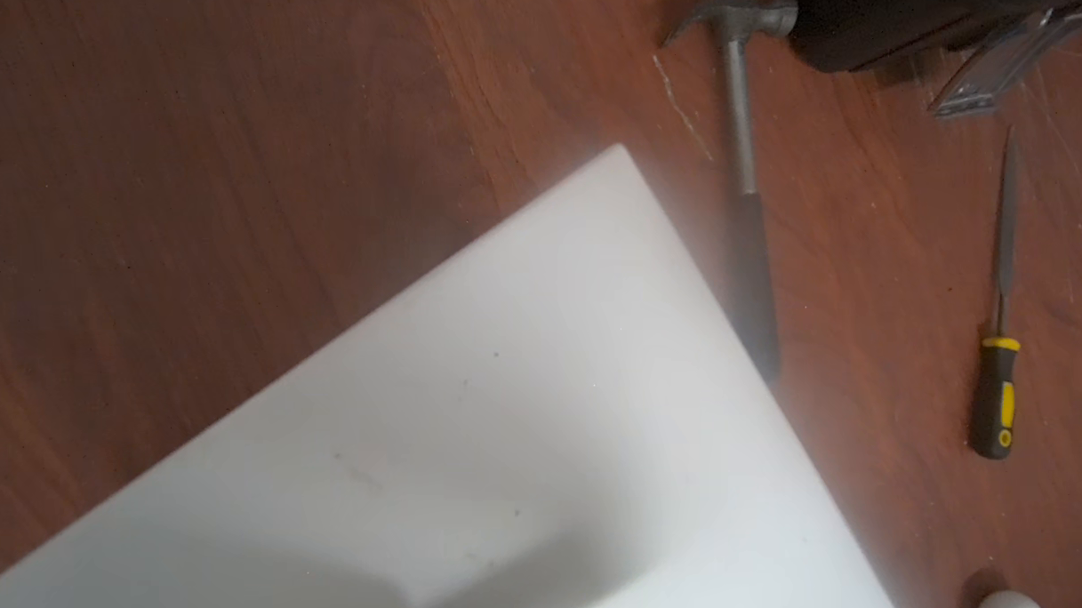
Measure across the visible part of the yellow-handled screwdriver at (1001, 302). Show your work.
Actual span ≈ 16.4 cm
Endpoints: (990, 458), (1014, 142)
Span in the image = √((1014 − 990)² + (458 − 142)²) = 317 px
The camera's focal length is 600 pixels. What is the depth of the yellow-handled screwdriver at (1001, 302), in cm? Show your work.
Distance from the camera = focal length × actual span ÷ span in the image = 600 × 16.4 ÷ 317 = 31.0 cm
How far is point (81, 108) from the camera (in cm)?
20.1
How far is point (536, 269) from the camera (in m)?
0.104
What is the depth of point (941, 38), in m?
0.258
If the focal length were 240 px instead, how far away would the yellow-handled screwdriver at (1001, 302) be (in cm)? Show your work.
Distance from the camera = focal length × actual span ÷ span in the image = 240 × 16.4 ÷ 317 = 12.4 cm
